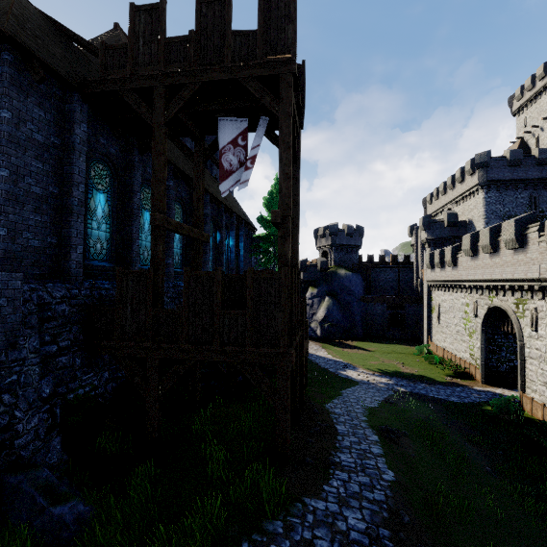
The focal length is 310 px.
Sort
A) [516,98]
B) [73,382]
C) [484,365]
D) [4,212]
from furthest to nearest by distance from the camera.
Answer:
[516,98]
[484,365]
[73,382]
[4,212]

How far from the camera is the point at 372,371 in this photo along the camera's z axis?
27981mm

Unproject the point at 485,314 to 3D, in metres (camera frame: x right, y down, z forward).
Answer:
(16.78, 3.26, 24.21)

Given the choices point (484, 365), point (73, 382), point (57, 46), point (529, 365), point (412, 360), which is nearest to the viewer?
point (73, 382)

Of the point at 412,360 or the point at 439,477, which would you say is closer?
the point at 439,477

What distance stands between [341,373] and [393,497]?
66.7 feet

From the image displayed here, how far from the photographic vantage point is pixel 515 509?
10.5 meters

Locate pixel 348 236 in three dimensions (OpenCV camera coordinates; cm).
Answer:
(1245, -606, 5091)

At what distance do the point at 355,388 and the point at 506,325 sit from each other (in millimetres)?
12227

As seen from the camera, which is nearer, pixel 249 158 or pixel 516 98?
pixel 249 158

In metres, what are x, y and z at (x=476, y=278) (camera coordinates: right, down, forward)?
(16.54, 0.39, 24.98)

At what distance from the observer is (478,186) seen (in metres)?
37.5

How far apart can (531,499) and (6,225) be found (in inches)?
759

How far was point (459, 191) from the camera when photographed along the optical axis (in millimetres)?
42377

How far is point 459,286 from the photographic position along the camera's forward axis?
28839 millimetres

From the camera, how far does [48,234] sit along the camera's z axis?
357 inches

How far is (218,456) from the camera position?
8163 millimetres

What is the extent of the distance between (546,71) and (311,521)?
61.7m

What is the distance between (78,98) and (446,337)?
3562 centimetres

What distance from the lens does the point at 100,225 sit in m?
11.3

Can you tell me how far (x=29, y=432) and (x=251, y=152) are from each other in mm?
10092

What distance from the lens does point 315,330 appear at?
4457 cm

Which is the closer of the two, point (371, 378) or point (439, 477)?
point (439, 477)
